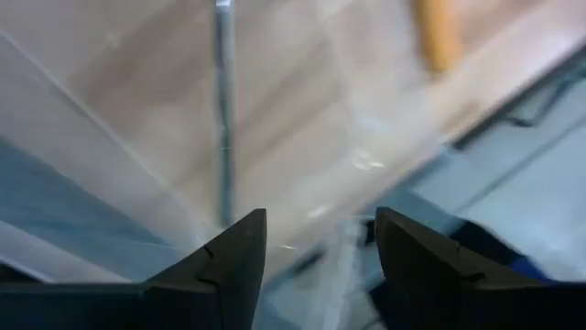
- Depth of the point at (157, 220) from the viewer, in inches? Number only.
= 6.8
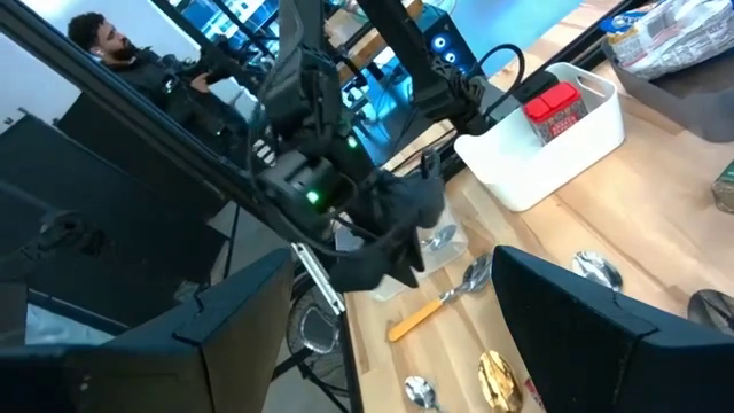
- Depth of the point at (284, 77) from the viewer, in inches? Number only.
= 14.3
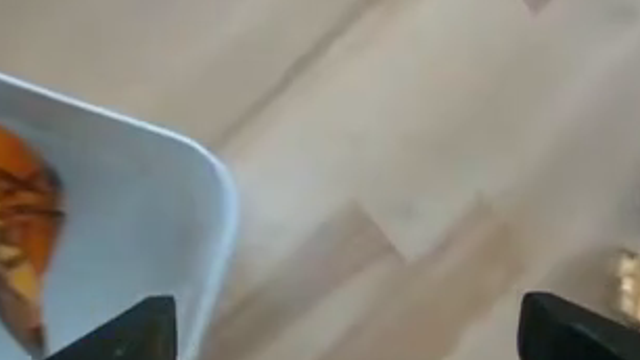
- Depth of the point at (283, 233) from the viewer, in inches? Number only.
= 11.5
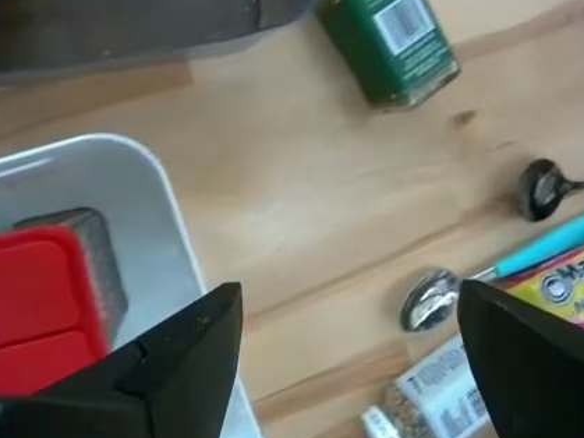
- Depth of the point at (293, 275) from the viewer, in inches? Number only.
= 11.2
